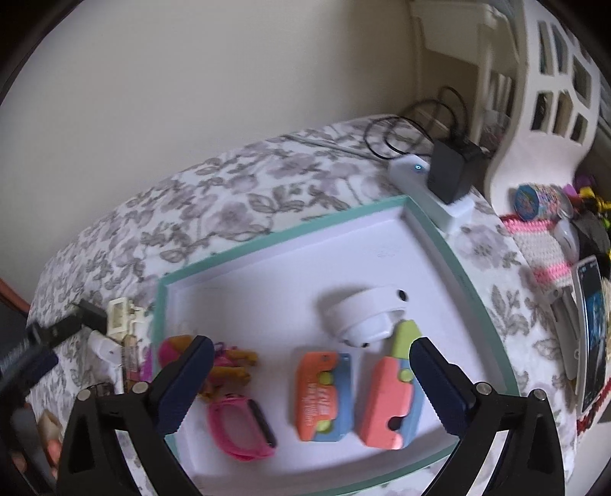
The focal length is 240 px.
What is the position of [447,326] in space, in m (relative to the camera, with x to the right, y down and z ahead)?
(0.122, 0.050, 0.178)

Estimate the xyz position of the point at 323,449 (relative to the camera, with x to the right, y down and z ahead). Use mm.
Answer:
(10, 141, 144)

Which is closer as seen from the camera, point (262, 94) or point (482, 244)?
point (482, 244)

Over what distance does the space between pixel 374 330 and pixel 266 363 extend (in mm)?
96

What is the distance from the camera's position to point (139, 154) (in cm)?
36.6

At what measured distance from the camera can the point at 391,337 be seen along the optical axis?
0.183m

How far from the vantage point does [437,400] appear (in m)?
0.072

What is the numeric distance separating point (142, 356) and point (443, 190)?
38.8 centimetres

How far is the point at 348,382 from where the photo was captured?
0.510ft

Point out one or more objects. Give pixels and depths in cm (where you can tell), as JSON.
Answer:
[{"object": "coral-and-blue plastic block", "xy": [386, 405], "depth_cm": 13.9}, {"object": "white ring-shaped plastic gadget", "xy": [363, 313]}, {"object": "pink wristband", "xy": [241, 427], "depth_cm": 16.1}, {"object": "orange-and-blue plastic block", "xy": [321, 393], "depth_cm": 15.1}, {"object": "shallow teal-rimmed white cardboard tray", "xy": [420, 245], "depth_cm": 22.5}]

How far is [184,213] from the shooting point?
0.331m

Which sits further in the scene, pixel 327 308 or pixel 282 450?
pixel 327 308

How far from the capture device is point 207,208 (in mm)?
323

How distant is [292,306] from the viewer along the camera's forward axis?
215mm

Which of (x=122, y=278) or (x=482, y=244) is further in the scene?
(x=122, y=278)

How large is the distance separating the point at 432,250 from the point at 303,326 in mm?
145

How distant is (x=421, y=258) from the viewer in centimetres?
21.8

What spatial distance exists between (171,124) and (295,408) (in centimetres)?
51.5
